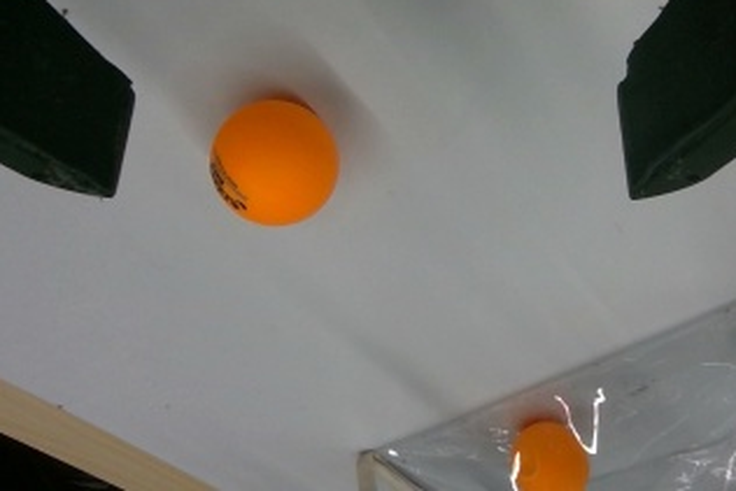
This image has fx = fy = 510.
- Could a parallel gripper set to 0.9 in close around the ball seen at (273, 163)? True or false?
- False.
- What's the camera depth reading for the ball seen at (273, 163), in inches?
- 5.7 in.
